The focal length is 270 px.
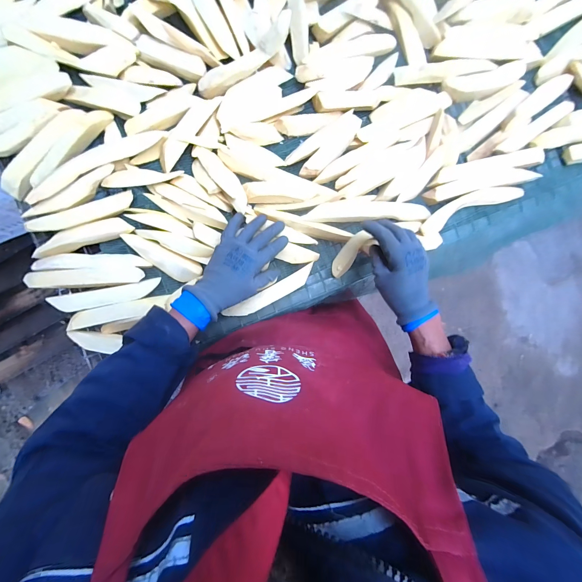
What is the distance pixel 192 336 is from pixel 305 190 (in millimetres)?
312

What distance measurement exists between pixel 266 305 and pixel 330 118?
36.3 cm

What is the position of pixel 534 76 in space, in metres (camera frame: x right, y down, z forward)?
(0.451, -0.397, 0.502)

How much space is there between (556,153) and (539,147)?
2.02 inches

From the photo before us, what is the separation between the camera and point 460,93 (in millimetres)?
494

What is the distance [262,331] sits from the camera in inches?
15.96

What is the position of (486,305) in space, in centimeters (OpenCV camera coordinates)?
(102.4, 7.4, 142.0)

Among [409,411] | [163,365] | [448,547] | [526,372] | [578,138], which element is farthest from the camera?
[526,372]

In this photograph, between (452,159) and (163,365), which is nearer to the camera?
(163,365)

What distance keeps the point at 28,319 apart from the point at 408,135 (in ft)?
5.35

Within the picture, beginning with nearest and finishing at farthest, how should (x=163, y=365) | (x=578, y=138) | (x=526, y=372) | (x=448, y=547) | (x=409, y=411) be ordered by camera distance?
(x=448, y=547) < (x=409, y=411) < (x=163, y=365) < (x=578, y=138) < (x=526, y=372)

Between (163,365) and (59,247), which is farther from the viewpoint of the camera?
(59,247)

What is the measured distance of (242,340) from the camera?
0.38m

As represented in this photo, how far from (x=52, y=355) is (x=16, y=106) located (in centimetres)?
123.4

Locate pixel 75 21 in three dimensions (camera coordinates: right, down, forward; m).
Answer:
(-0.359, -0.448, 0.452)

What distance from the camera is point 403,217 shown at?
497mm

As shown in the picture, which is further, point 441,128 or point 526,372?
point 526,372

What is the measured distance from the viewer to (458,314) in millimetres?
1425

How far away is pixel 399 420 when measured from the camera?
0.21 meters

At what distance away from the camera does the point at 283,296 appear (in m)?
0.51

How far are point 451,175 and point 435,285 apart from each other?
1034mm

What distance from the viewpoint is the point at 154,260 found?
1.576ft

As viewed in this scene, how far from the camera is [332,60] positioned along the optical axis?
47.9 cm
